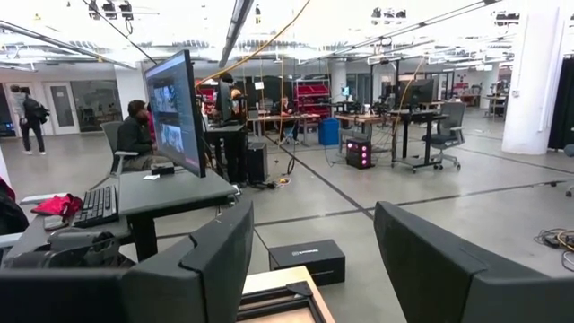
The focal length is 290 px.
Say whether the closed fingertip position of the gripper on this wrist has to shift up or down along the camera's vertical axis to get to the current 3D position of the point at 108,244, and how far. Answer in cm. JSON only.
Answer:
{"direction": "down", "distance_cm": 10.6}

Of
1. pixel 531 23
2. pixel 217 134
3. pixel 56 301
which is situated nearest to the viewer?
pixel 56 301

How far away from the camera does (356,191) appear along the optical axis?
4033 millimetres

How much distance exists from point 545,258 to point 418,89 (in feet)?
9.729

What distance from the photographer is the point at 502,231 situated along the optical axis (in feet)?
9.375

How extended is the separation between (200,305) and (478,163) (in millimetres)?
6009

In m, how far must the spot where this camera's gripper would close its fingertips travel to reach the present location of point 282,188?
4.144

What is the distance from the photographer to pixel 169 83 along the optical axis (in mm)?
1125

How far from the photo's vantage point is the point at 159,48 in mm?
5267

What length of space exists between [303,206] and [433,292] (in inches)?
139.85

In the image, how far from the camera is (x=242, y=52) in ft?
18.243

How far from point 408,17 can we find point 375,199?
3.412 metres

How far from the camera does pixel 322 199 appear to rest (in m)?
3.789

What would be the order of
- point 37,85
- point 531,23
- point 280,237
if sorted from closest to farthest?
point 280,237 → point 531,23 → point 37,85

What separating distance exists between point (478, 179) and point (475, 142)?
7.684 feet

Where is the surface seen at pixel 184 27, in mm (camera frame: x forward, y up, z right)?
(4888, 2268, -1732)

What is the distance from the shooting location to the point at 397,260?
0.087m

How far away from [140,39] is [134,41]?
0.108 metres

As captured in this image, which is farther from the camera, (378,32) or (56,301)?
(378,32)

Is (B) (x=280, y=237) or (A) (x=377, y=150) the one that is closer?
(B) (x=280, y=237)

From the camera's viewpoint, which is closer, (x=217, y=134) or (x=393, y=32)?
(x=217, y=134)

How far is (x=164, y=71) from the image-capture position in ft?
3.739

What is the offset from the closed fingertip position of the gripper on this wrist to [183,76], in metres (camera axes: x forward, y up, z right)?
(0.860, 0.303, -0.356)

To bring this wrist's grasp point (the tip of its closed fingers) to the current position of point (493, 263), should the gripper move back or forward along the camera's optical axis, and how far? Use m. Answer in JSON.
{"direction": "back", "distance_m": 0.047}

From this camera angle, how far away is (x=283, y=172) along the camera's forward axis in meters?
4.862

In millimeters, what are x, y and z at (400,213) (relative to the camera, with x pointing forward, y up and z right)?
(90, -16, 35)

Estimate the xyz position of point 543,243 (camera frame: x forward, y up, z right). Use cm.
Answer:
(262.3, -74.0, 232.1)
